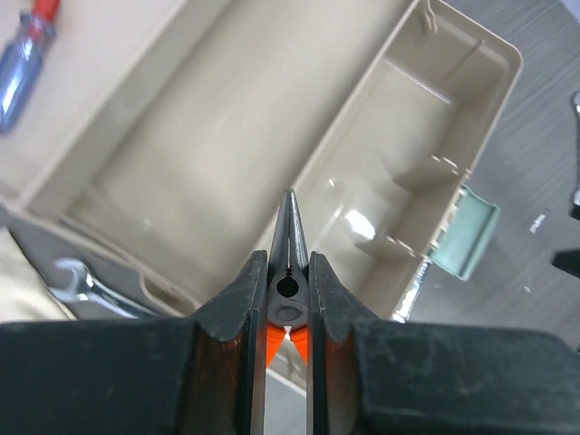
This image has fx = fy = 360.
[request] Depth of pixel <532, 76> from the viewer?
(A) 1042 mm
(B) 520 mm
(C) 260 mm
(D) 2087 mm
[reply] (B)
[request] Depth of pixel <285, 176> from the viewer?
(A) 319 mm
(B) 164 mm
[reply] (A)
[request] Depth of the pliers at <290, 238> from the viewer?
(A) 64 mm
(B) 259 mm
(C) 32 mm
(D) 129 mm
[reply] (D)
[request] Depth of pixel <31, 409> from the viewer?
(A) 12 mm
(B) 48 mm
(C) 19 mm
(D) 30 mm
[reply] (D)
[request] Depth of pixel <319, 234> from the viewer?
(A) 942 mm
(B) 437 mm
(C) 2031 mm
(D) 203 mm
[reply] (B)
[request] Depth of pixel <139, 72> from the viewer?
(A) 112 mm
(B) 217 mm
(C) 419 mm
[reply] (B)
